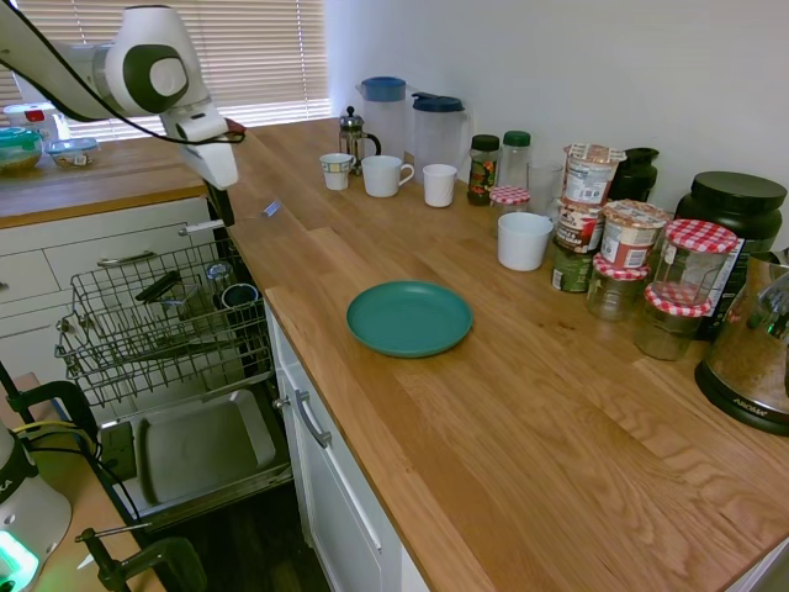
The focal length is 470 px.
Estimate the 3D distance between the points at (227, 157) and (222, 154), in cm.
0.8
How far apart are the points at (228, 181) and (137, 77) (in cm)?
18.8
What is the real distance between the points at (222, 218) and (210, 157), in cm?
16.2
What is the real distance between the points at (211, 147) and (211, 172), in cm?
3.7
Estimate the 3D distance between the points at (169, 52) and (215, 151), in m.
0.140
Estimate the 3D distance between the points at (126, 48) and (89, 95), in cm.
8.4
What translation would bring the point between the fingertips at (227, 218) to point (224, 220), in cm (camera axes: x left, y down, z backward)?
0.0, 0.4, 1.3
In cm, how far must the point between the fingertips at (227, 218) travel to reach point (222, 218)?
1.8
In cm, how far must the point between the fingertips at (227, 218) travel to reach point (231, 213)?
1.9
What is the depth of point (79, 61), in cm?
62.5
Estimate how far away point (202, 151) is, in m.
0.722
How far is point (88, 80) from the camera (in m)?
0.625
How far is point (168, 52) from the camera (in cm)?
65.1
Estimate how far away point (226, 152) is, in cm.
74.0
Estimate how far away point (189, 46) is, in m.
0.706
